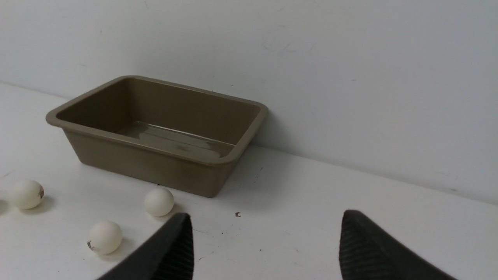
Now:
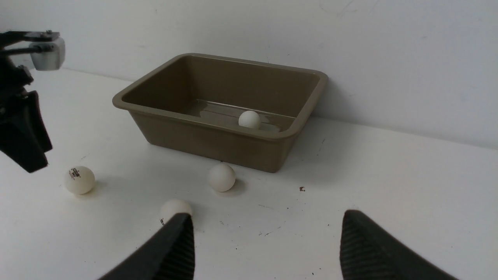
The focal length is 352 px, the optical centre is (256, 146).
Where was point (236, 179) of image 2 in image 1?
[175, 203]
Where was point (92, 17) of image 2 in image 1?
[30, 30]
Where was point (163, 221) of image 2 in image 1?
[91, 244]
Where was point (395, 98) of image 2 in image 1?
[327, 132]
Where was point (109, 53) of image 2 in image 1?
[45, 68]
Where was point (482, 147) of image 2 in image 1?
[400, 180]
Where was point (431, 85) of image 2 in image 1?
[357, 123]
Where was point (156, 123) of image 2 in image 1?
[91, 143]
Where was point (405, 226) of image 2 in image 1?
[331, 251]
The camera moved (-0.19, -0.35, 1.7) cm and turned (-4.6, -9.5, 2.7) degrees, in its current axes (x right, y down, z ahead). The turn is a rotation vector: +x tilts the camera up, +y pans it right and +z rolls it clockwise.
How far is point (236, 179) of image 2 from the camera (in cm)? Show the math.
Same point in image 1: (175, 203)
Lens distortion: small
Without the rotation = (175, 203) rotated by (4.6, 9.5, -2.7) degrees = (237, 176)
Shift in y = 176 - 179 = -3 px, too small to triangulate
Depth ≈ 54.1 cm
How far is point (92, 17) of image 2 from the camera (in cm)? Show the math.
Same point in image 1: (30, 30)
Lens distortion: small
Without the rotation = (30, 30) rotated by (4.6, 9.5, -2.7) degrees = (95, 18)
Shift in x = 95 - 92 = 3 px, too small to triangulate
Depth ≈ 77.6 cm
